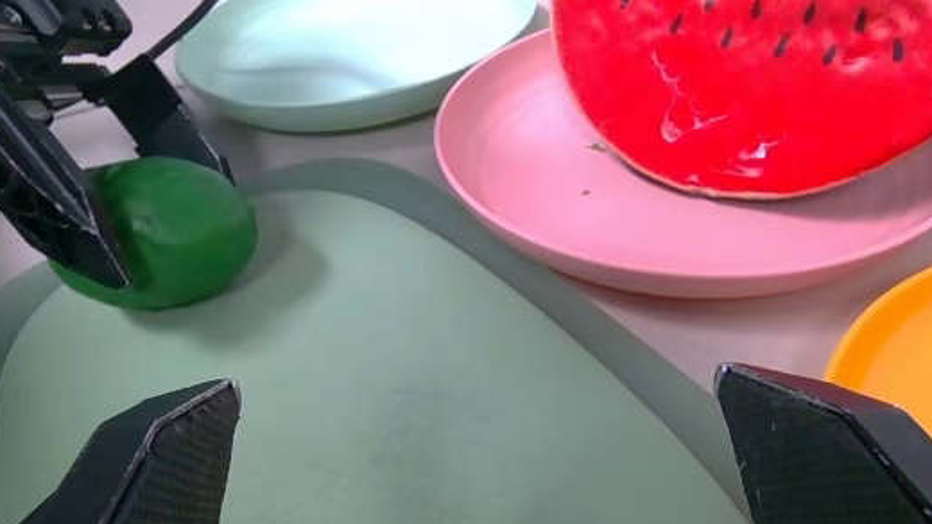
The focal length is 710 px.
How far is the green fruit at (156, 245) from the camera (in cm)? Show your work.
Real span ~ 5.4 cm
Edges: (130, 307), (192, 163)
Span in the image = sqrt((192 - 130)**2 + (307 - 163)**2) = 157 px
Distance = focal length * real span / span in the image = 710 * 5.4 / 157 = 24.4 cm
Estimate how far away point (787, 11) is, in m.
0.223
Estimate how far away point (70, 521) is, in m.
0.063
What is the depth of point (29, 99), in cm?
23.7
